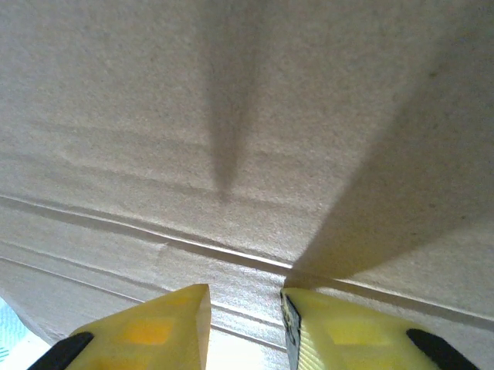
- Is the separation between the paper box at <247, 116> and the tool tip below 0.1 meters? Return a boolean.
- True
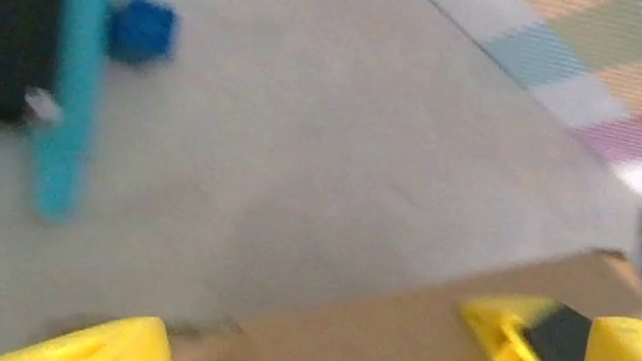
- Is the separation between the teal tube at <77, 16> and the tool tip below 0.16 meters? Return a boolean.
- False
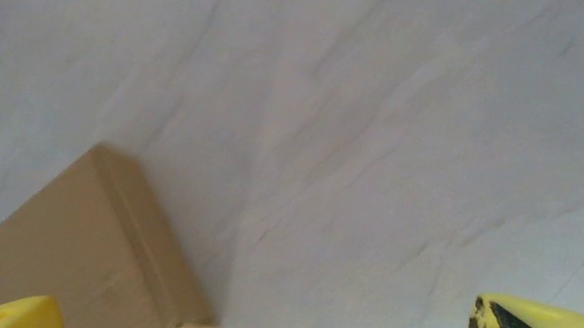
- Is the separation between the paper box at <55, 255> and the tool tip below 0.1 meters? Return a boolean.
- False
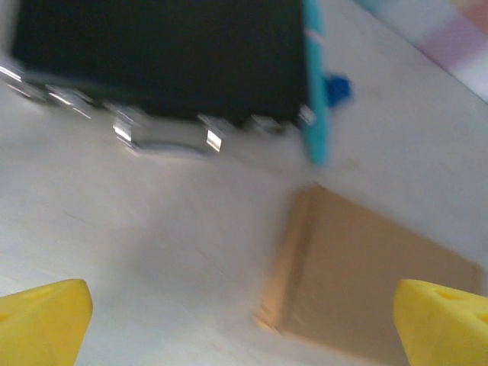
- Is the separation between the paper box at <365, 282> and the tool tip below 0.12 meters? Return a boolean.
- False
